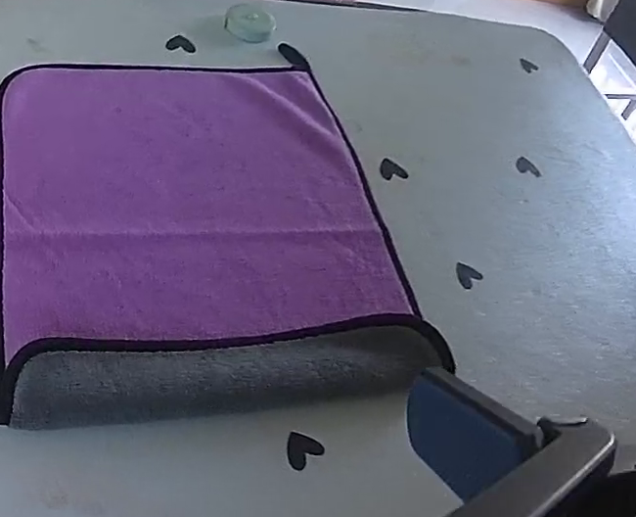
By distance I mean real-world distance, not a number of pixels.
The distance from the spot at (175, 67) to the spot at (49, 247) is 23.5 cm.
The distance from the spot at (491, 392) to the spot at (64, 33) is 47.0 cm.
The distance from the spot at (168, 4) to the spot at (195, 168) is 22.9 cm.
Depth comparison of the spot at (175, 67) and the spot at (491, 392): the farther is the spot at (175, 67).
The distance from the camera to the spot at (49, 247) is 45.9 cm.
Between the spot at (168, 4) and the spot at (119, 218), the one lying at greater depth is the spot at (168, 4).
Looking through the camera, the spot at (64, 33) is about 60.5 cm away.
